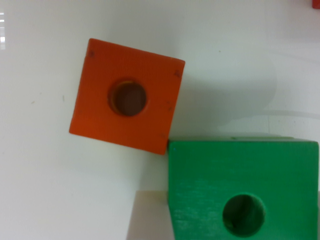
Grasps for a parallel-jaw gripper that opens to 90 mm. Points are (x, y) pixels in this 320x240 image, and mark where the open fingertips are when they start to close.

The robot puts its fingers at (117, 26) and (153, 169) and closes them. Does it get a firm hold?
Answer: Yes

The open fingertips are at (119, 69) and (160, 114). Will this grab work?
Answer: No

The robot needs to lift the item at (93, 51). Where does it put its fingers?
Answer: [[66, 84], [197, 114]]

